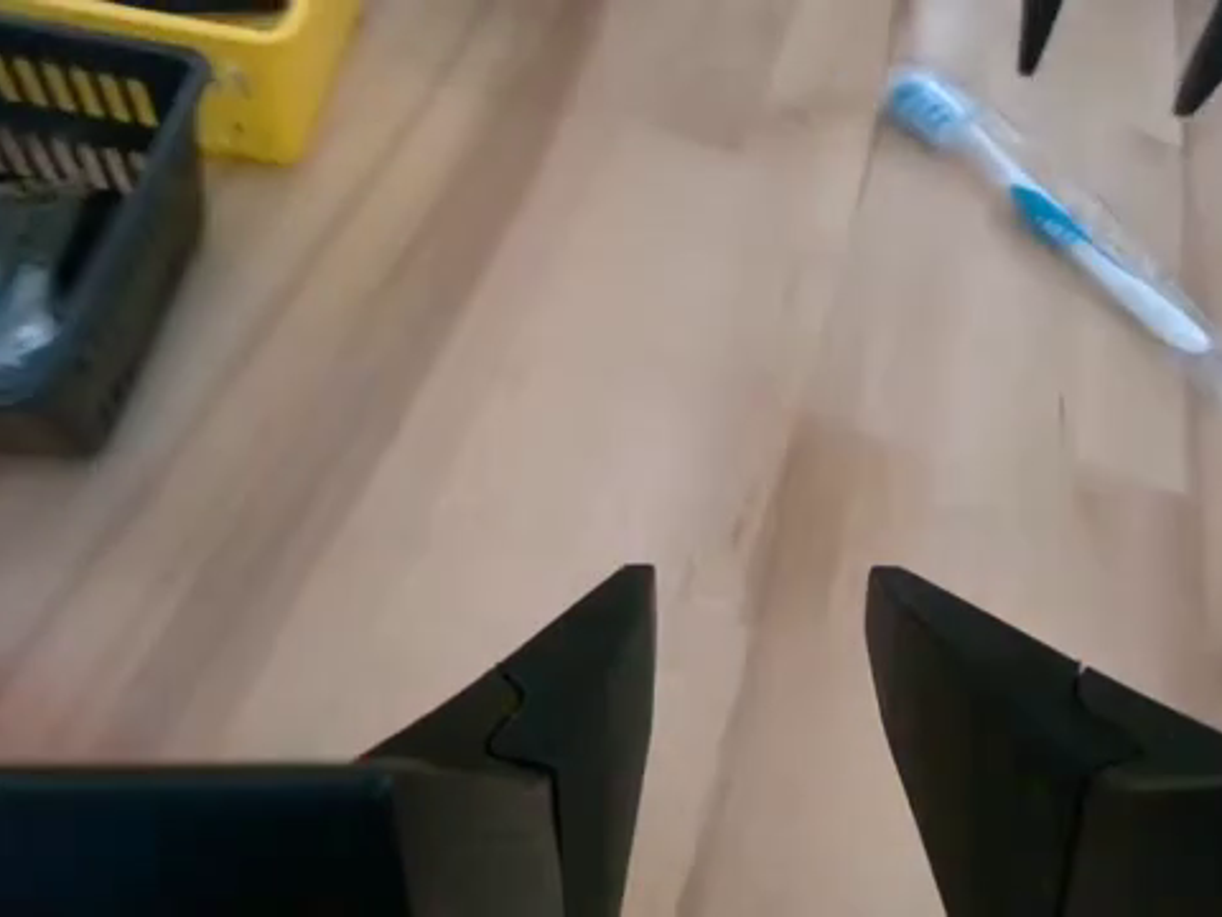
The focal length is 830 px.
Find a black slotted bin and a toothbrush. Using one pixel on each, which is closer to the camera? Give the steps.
Black slotted bin: pixel (14, 100), depth ≈ 22.3 cm
Toothbrush: pixel (935, 113), depth ≈ 32.9 cm
Depths: 22.3 < 32.9
Closer: black slotted bin
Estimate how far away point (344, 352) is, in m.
0.24
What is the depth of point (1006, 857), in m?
0.07
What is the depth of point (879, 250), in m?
0.30
